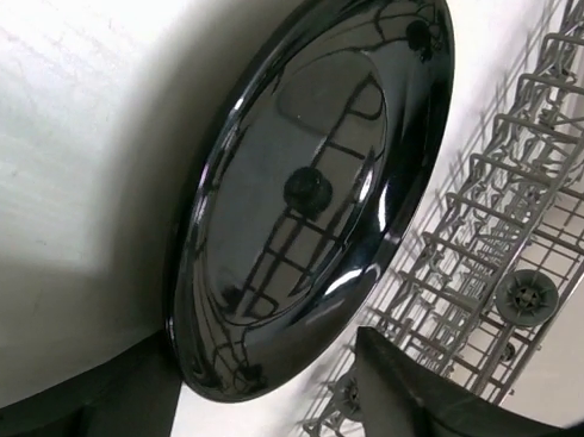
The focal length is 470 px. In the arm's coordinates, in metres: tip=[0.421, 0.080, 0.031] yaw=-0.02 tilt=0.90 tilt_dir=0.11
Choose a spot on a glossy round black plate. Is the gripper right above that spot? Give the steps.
Glossy round black plate: at (311, 174)
Where the gripper would land: (240, 318)
Gap right in the image ≈ 0.038 m
Gap up in the image ≈ 0.037 m
Image right, in the arm's axes = (cos(yaw), sin(yaw)) = (cos(-0.02), sin(-0.02)) = (1.000, -0.020)
Image up, in the arm's axes = (-sin(yaw), cos(yaw)) = (0.020, 1.000)
Move = gap right × image right + gap up × image up = 0.038 × (1.000, -0.020) + 0.037 × (0.020, 1.000) = (0.039, 0.036) m
Target = tip + move = (0.421, 0.080) + (0.039, 0.036) = (0.460, 0.116) m
Length of the move = √(0.039² + 0.036²) = 0.053 m
Lined up (within 0.02 m)? 0.053 ≥ 0.02, so no
